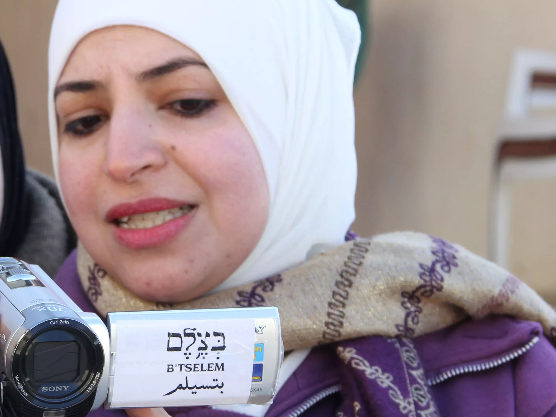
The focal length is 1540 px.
- What's the depth of the beige embroidered scarf in this frame?
- 1.046 m.
- What depth does the camera see the camera lens near (56, 364) at?
- 0.815 m.
- what depth is point (293, 208) at
- 1.084 m.
